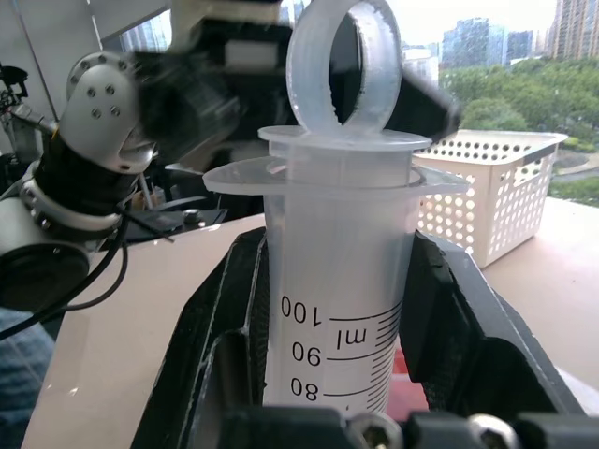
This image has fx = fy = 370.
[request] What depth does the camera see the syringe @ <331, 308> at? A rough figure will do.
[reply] 3 inches.
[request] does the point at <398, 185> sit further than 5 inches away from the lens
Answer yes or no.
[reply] No.
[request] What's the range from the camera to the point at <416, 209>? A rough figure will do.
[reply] 3 inches.
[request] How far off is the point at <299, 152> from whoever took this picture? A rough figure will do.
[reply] 3 inches.
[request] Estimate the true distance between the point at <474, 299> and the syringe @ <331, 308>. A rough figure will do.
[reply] 1 inch.
